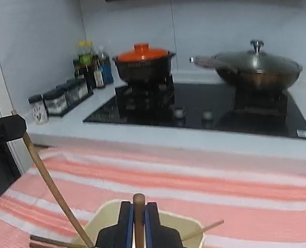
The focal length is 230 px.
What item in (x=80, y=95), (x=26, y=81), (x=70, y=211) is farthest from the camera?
(x=80, y=95)

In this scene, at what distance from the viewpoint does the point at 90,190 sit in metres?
0.538

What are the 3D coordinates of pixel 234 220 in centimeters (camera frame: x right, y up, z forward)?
(16.9, -19.1, 41.4)

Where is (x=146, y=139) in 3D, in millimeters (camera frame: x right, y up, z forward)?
(-18, -41, 636)

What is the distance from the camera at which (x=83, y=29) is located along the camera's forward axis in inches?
44.14

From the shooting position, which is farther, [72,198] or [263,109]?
[263,109]

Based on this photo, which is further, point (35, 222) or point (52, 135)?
point (52, 135)

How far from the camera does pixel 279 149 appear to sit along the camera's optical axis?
526 mm

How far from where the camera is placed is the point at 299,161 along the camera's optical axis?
18.95 inches

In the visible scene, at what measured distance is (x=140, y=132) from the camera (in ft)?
2.213

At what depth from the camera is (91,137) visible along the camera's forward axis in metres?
0.675

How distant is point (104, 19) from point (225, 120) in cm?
80.9

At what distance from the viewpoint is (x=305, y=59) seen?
2.790 ft

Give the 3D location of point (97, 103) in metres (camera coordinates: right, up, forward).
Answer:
(-0.231, 0.090, 0.943)

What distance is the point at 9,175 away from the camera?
2.844 ft

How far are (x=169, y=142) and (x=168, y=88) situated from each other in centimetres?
35.3

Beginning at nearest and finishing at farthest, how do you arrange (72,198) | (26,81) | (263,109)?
(72,198), (263,109), (26,81)

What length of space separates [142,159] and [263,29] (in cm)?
78.1

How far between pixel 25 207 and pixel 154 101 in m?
0.559

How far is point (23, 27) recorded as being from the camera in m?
0.742

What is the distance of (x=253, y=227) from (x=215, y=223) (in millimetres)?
82

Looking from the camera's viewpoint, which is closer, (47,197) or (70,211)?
(70,211)

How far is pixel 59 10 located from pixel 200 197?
99.5 cm
